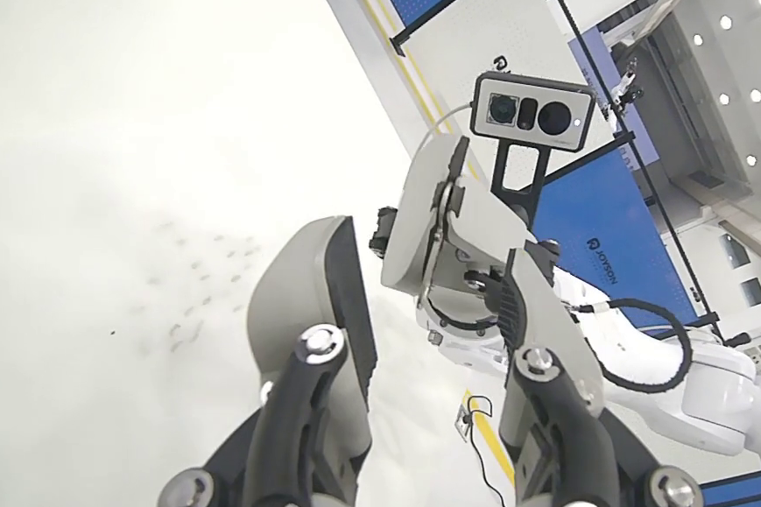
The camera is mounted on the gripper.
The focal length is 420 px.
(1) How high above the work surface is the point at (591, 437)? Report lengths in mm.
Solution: Its height is 226 millimetres.
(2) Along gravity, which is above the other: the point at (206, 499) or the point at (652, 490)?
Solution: It's the point at (652, 490).
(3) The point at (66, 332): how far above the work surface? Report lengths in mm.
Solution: It's 0 millimetres up.
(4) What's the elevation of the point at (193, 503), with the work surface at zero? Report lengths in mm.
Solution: It's 171 millimetres up.
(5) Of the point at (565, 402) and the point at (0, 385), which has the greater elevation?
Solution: The point at (565, 402) is higher.
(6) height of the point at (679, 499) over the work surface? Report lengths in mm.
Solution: Its height is 237 millimetres.
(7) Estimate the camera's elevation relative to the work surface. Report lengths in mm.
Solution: The camera is at 243 millimetres.
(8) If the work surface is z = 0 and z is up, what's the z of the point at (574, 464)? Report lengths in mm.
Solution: Its height is 223 millimetres.
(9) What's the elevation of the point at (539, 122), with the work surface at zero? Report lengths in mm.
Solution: It's 227 millimetres up.
